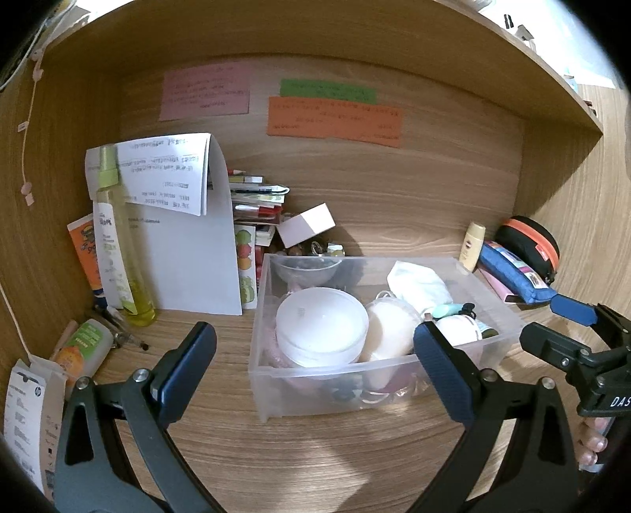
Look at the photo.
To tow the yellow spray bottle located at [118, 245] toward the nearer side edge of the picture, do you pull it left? yes
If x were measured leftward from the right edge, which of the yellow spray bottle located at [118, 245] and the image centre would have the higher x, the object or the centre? the object
